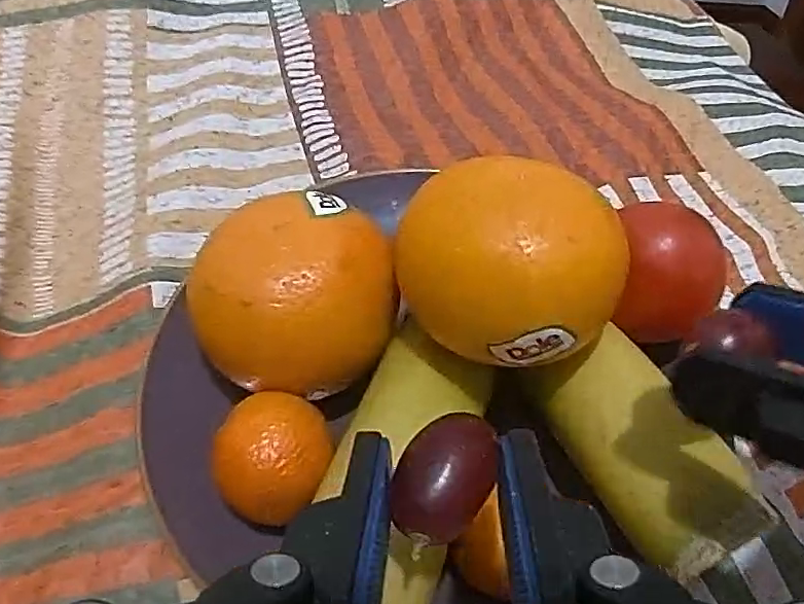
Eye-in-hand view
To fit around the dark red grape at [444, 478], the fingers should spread 18 mm.
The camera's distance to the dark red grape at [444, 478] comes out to 111 mm.
